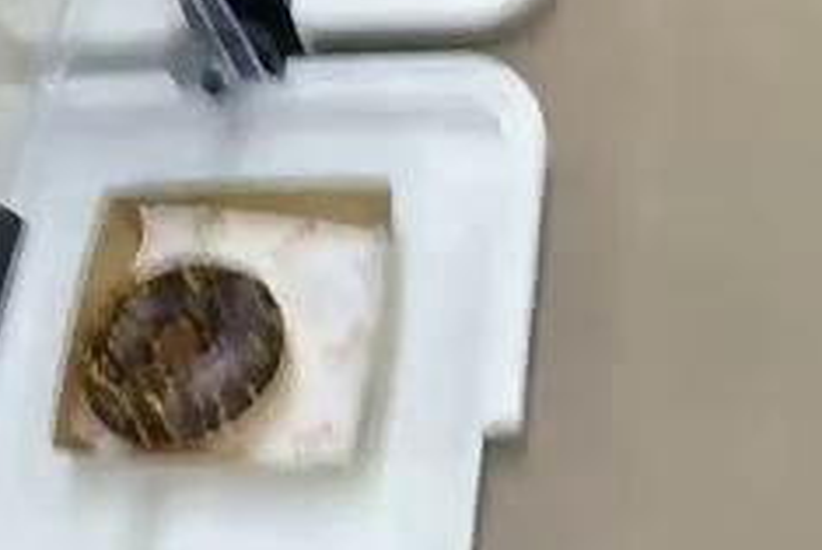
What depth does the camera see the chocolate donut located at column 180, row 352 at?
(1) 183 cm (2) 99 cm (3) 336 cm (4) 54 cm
(4) 54 cm
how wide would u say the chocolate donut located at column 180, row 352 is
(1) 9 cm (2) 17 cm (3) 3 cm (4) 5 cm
(1) 9 cm
